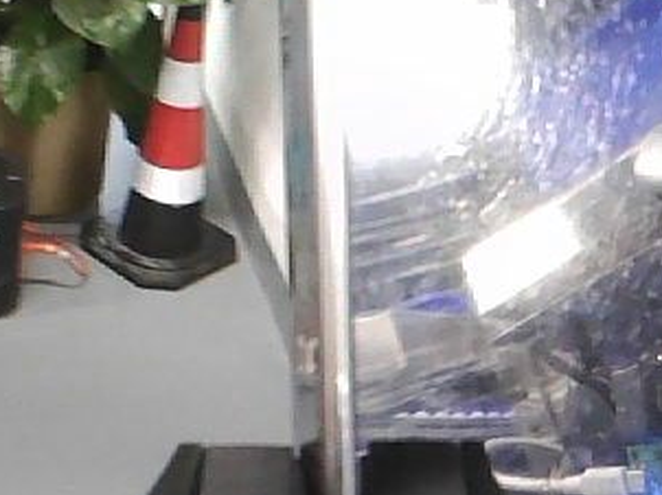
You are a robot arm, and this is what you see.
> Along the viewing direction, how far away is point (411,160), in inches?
6.9 inches.
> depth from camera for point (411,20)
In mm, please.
177 millimeters.
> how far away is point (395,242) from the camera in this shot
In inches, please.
6.9 inches.
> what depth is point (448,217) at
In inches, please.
7.1 inches.
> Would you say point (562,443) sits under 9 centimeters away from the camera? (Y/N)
N.
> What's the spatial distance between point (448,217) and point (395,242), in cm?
1.1 centimeters.
